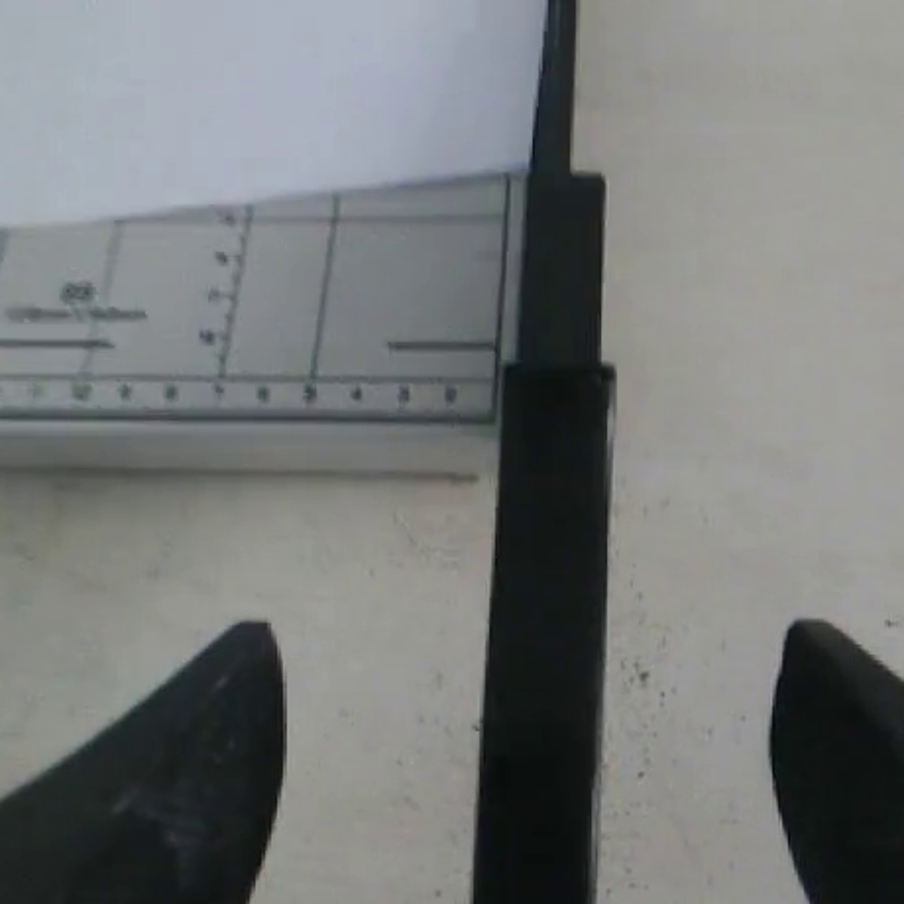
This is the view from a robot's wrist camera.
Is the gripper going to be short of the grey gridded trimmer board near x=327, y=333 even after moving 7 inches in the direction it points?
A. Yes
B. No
B
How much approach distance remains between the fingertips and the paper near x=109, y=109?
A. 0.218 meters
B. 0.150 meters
B
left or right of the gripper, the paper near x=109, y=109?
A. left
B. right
A
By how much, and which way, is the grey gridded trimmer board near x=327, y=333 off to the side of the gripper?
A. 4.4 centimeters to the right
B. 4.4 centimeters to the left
B
